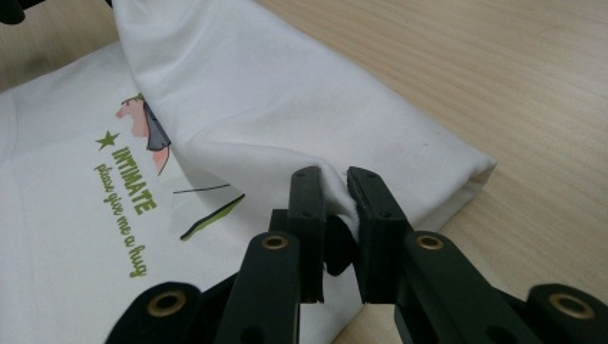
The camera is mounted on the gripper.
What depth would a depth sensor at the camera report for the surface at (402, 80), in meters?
It's 0.207 m away.
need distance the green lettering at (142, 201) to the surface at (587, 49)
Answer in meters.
Straight line: 0.288 m.
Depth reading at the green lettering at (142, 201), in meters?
I'd estimate 0.186 m.
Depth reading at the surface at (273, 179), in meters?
Approximately 0.118 m.
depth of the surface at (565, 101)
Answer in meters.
It's roughly 0.174 m from the lens.
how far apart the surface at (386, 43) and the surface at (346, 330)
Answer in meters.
Around 0.201 m.
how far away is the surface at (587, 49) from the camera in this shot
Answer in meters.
That's 0.192 m.
